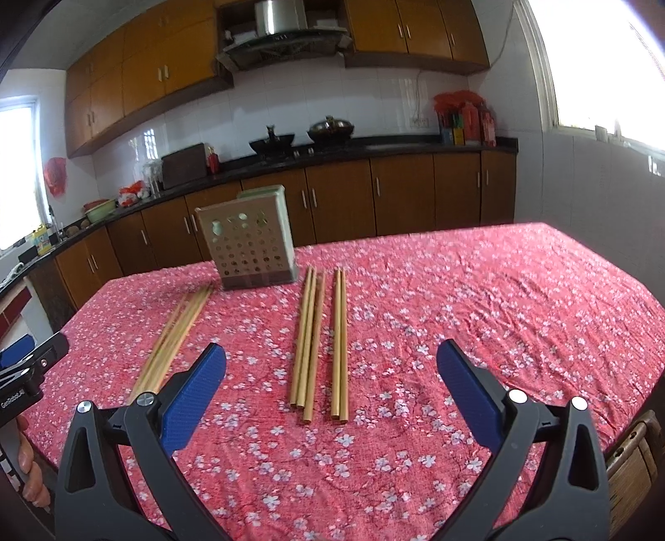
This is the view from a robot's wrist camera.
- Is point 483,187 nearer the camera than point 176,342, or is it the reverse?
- Point 176,342
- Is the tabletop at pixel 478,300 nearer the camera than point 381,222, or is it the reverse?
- The tabletop at pixel 478,300
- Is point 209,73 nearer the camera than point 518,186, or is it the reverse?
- Point 209,73
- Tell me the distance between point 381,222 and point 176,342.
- Around 5 feet
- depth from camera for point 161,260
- Around 5 feet
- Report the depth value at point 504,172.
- Around 5 feet
